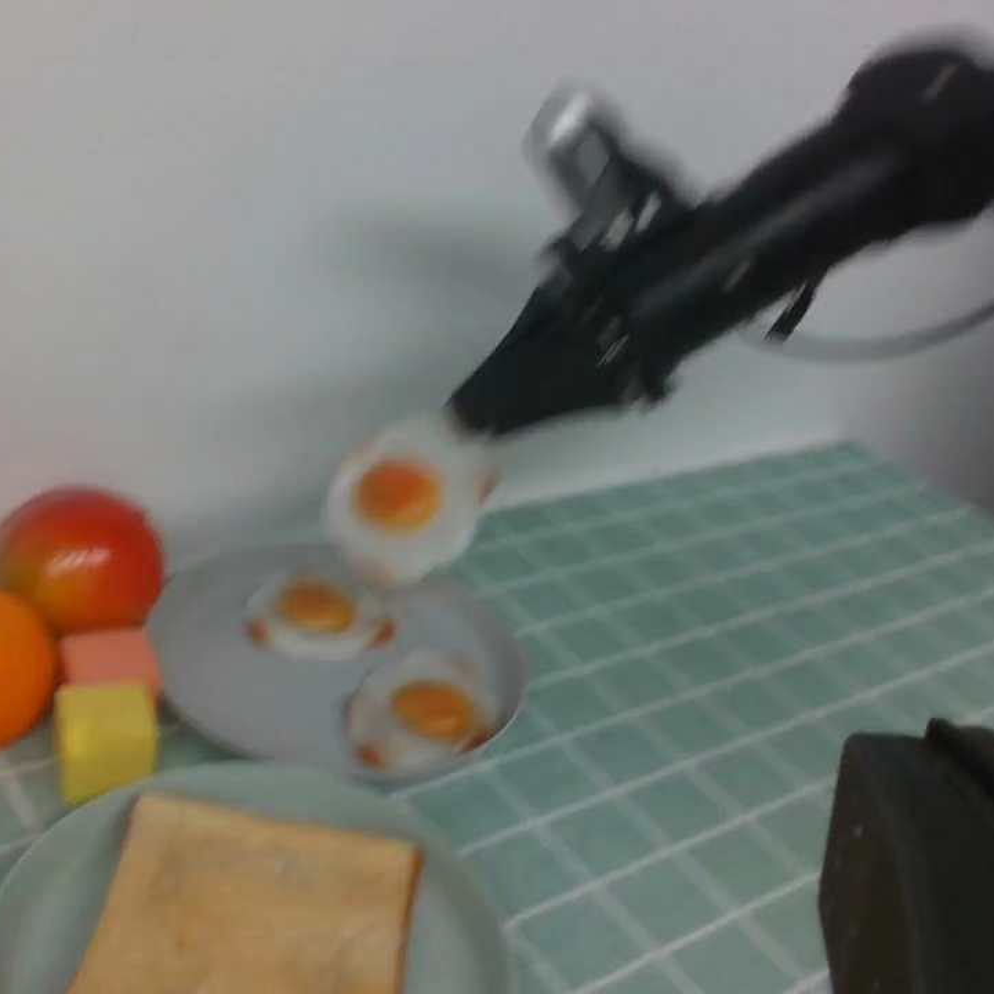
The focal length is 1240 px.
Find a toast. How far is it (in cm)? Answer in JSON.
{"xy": [254, 902], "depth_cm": 42.4}
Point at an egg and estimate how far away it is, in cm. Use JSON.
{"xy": [420, 715], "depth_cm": 58.1}
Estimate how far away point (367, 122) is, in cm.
59.2
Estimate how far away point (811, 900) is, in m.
0.546
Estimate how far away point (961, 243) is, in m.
0.970
